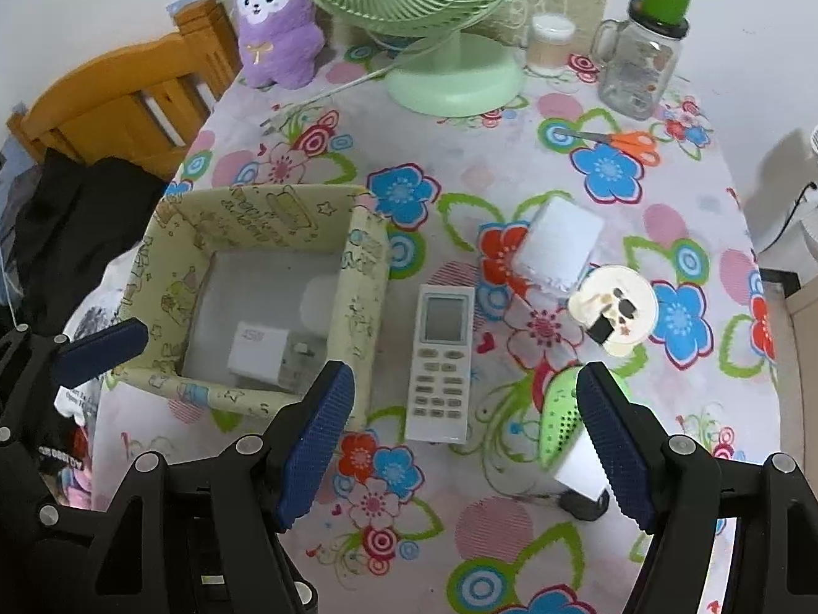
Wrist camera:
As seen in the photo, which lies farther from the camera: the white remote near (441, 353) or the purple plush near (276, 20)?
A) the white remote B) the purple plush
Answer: B)
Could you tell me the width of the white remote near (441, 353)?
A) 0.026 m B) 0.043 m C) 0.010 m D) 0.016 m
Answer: B)
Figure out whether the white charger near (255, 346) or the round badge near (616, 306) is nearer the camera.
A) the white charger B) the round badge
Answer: A)
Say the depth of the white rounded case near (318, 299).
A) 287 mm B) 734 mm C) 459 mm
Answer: A)
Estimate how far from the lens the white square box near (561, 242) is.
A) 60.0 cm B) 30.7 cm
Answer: B)
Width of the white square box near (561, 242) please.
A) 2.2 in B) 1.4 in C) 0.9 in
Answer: A)
